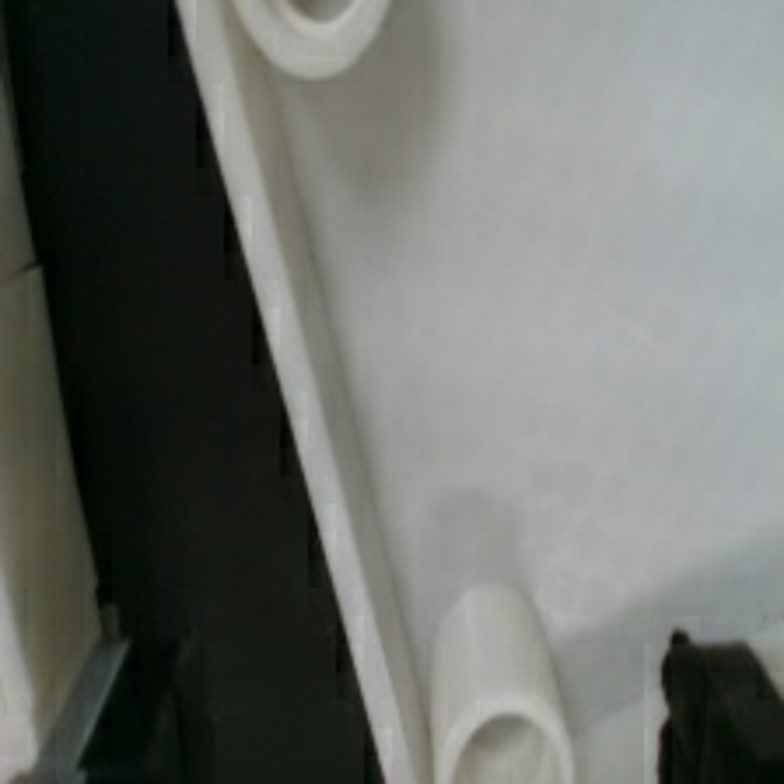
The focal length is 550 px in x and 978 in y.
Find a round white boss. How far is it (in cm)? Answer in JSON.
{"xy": [491, 701], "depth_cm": 12.3}
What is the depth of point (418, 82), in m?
0.125
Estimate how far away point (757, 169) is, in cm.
13.0
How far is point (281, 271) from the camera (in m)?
0.104
